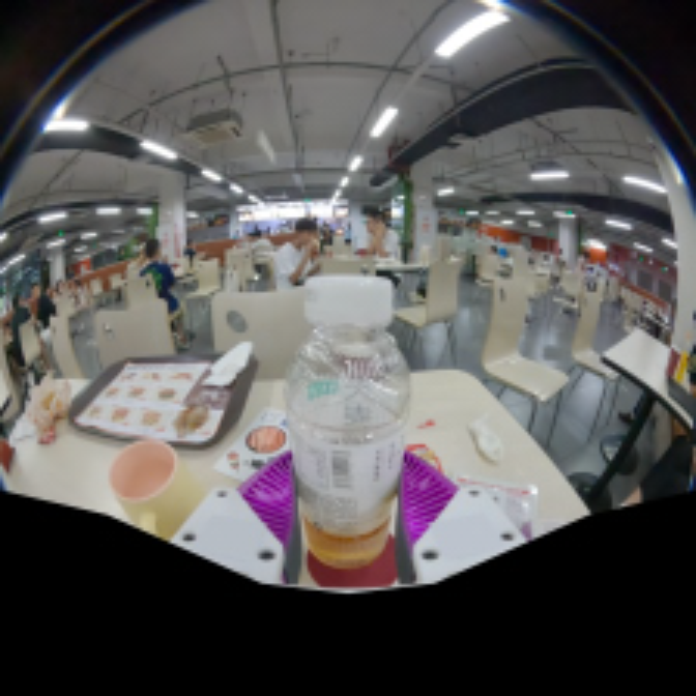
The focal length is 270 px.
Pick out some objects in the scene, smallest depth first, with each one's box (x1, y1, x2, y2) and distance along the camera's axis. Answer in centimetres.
1. yellow cup: [109, 441, 205, 541], 20.3 cm
2. crumpled white napkin: [469, 413, 503, 463], 35.2 cm
3. brown serving tray: [68, 354, 258, 451], 41.6 cm
4. crumpled white napkin: [202, 342, 252, 385], 49.7 cm
5. beige chair: [96, 301, 174, 370], 66.7 cm
6. beige chair: [211, 289, 311, 379], 73.8 cm
7. beige chair: [482, 280, 569, 444], 129.6 cm
8. beige chair: [320, 258, 376, 277], 165.9 cm
9. beige chair: [124, 273, 158, 308], 169.6 cm
10. beige chair: [395, 261, 463, 364], 179.2 cm

